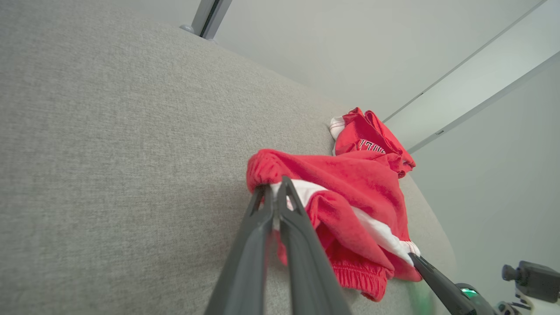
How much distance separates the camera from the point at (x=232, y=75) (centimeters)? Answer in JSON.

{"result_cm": 28.9}

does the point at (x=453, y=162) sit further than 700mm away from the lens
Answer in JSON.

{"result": true}

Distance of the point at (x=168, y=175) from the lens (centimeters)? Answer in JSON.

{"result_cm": 14.9}

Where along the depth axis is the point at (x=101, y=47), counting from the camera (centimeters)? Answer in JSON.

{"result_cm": 17.7}

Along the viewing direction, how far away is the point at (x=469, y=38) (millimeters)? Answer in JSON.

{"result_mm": 891}

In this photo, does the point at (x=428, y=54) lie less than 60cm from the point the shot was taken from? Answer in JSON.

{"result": false}

